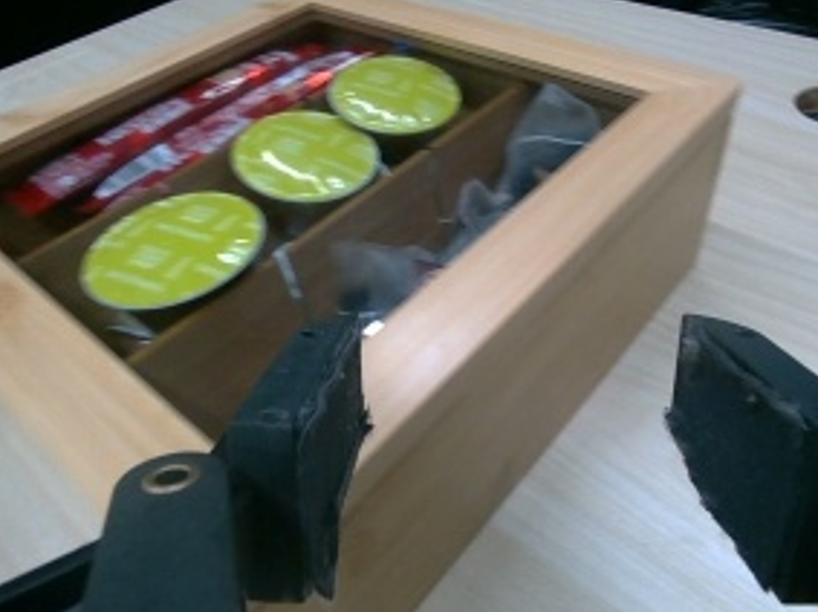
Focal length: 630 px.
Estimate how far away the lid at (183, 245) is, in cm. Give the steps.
True span ≈ 5.3 cm
Edge pixels: (87, 294), (255, 210)
Apparent span = √((255 - 87)² + (294 - 210)²) = 188 px
Distance from the camera = focal length × true span / apparent span = 630 × 5.3 / 188 = 17.8 cm
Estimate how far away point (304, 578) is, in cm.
7.4
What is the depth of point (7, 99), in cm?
45.7
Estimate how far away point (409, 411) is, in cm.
13.7
